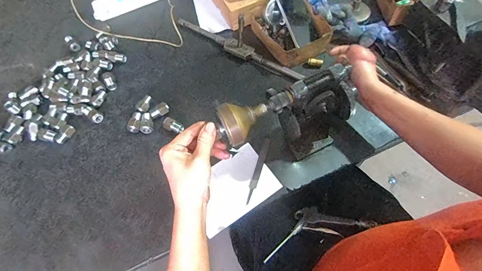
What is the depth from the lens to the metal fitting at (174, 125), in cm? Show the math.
Edges: (163, 121), (183, 131)
Physical size across the line of sight ≈ 4.6 cm
Apparent size = √((183 − 163)² + (131 − 121)²) = 22 px
Focal length ≈ 280 px
Distance from the camera = focal length × physical size / apparent size = 280 × 4.6 / 22 = 58.5 cm
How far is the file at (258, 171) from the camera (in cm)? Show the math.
Edges: (268, 137), (247, 204)
Physical size across the line of sight ≈ 13.3 cm
Apparent size = √((268 − 247)² + (204 − 137)²) = 70 px
Distance from the camera = focal length × physical size / apparent size = 280 × 13.3 / 70 = 53.2 cm
